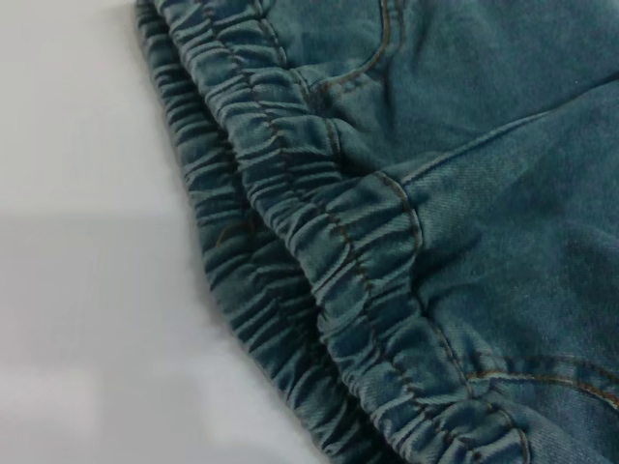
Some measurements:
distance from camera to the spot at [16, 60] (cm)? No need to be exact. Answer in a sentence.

The spot at [16, 60] appears at a camera distance of 22 cm.

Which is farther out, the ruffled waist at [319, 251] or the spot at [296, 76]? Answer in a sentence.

Between the ruffled waist at [319, 251] and the spot at [296, 76], the one lying at greater depth is the spot at [296, 76].

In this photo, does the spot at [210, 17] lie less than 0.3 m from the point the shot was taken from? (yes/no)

yes

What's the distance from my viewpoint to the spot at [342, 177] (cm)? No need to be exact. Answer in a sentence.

The spot at [342, 177] sits 23 cm from the camera.

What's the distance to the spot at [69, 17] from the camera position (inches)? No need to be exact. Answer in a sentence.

Along the camera's viewing axis, the spot at [69, 17] is 9 in out.

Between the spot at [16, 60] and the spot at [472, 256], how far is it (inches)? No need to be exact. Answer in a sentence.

The estimated distance from the spot at [16, 60] to the spot at [472, 256] is 7 in.

